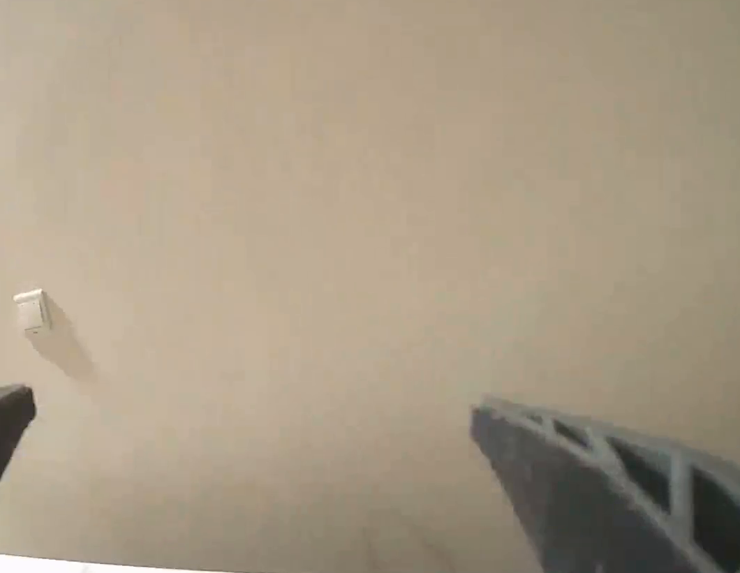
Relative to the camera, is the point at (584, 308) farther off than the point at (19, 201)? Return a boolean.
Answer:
false
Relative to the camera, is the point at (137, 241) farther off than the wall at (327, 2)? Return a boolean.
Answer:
true
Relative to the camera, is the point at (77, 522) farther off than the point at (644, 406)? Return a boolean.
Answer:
true
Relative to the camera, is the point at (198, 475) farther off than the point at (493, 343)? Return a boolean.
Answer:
true
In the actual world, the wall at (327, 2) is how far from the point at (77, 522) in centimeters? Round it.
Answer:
Going straight from the wall at (327, 2) to the point at (77, 522) covers 104 centimeters.
